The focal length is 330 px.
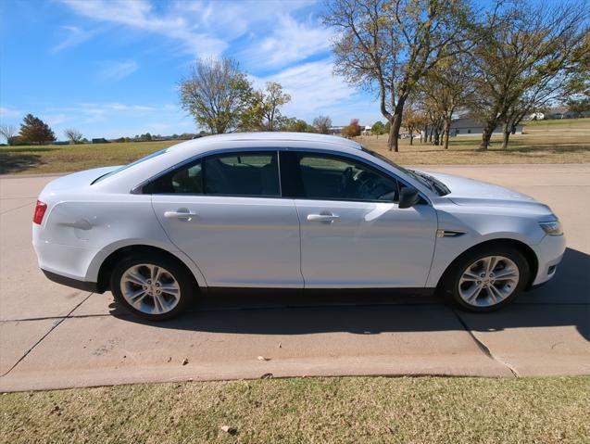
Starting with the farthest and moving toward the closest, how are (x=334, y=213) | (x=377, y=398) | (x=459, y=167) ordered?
(x=459, y=167) > (x=334, y=213) > (x=377, y=398)

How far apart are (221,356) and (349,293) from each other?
120 cm

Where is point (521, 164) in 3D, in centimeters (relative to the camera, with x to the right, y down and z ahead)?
(1005, -254, 1470)

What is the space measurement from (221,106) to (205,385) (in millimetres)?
38200

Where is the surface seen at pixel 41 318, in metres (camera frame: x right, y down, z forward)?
(-2.42, 0.92, 3.16)

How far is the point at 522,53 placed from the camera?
23.5m

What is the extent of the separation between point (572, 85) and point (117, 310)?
107 feet

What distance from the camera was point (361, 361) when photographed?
2.51 meters

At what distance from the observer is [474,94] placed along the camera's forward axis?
1153 inches

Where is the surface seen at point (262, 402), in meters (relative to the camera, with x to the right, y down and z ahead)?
(-0.21, 1.15, 2.11)

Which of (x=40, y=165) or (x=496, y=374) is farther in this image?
(x=40, y=165)

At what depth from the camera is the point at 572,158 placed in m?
16.7

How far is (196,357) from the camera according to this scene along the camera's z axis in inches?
103

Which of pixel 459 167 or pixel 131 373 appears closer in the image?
pixel 131 373

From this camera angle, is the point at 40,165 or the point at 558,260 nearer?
the point at 558,260

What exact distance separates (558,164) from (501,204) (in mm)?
15241

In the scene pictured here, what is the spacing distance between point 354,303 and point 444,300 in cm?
91

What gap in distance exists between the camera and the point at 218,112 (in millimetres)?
37281

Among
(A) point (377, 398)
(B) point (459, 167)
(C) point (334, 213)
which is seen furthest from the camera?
(B) point (459, 167)

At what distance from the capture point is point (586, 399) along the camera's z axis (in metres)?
2.08

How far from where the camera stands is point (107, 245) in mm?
2789

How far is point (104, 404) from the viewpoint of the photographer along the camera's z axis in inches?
83.7

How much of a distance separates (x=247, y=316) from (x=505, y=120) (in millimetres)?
32666
